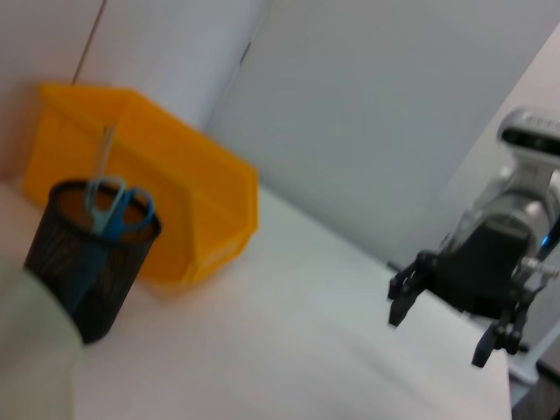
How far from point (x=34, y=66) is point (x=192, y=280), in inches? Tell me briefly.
Point (x=192, y=280) and point (x=34, y=66) are 9.7 in apart.

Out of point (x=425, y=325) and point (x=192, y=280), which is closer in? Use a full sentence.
Out of point (x=425, y=325) and point (x=192, y=280), closest to the camera is point (x=192, y=280).

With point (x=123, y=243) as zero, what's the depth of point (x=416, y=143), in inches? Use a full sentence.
Along the optical axis, point (x=416, y=143) is offset behind point (x=123, y=243) by 19.0 in.

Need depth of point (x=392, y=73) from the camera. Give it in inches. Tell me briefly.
Measured from the camera, point (x=392, y=73) is 32.7 in away.

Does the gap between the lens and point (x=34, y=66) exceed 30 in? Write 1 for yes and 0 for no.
0

